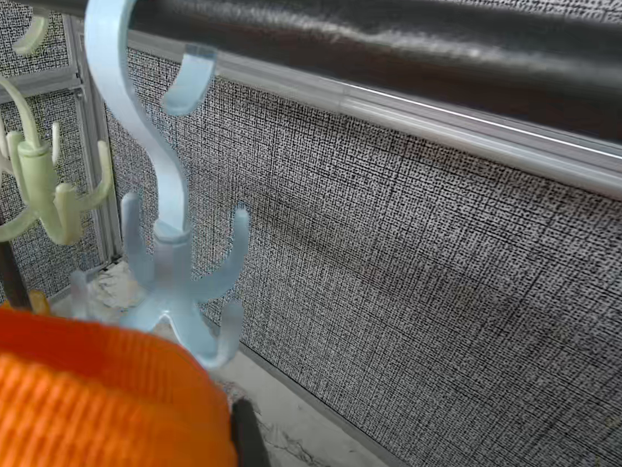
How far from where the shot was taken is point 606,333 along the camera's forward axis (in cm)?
42.7

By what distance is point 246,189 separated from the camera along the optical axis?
1.817 feet

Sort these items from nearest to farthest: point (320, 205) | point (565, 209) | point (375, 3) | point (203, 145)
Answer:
point (375, 3) < point (565, 209) < point (320, 205) < point (203, 145)

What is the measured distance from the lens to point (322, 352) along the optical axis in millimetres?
627

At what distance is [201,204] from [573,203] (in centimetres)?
47.6

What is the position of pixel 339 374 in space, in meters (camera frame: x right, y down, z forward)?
(0.037, 0.209, 0.630)

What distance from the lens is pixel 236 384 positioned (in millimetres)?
638

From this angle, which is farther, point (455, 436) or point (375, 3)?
point (455, 436)

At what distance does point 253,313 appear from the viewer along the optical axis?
0.671 meters

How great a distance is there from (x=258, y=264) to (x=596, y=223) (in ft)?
1.331

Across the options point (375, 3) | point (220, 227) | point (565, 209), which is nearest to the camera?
point (375, 3)

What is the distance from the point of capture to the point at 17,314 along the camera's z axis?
65 mm

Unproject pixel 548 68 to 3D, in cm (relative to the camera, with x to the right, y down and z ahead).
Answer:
(3.9, -2.6, 7.2)

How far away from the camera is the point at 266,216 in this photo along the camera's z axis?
0.560 meters

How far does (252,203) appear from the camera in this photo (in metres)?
0.562

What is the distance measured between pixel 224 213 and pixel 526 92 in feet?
1.821

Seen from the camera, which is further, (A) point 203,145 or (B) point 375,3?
(A) point 203,145

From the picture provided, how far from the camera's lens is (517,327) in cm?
46.6

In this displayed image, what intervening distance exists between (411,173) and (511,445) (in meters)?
0.346

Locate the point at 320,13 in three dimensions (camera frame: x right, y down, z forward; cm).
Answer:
(0.2, -4.4, 8.0)

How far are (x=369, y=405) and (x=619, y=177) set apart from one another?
0.436 meters

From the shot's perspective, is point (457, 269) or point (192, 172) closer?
point (457, 269)

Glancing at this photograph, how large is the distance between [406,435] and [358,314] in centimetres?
19.1
